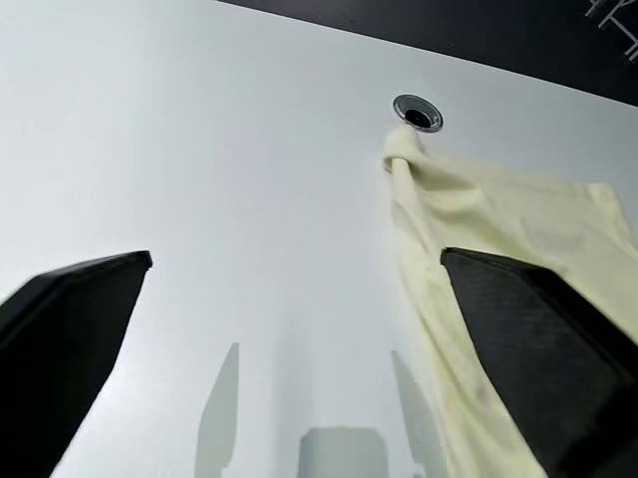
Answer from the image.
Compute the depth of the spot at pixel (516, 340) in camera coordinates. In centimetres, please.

6.6 cm

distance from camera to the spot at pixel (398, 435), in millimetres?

180 mm

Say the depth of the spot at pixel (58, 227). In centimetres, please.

19.3 cm

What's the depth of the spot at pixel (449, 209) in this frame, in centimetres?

27.3 cm

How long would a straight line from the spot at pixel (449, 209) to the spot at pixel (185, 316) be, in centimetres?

23.1 cm

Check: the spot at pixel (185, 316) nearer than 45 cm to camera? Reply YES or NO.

YES

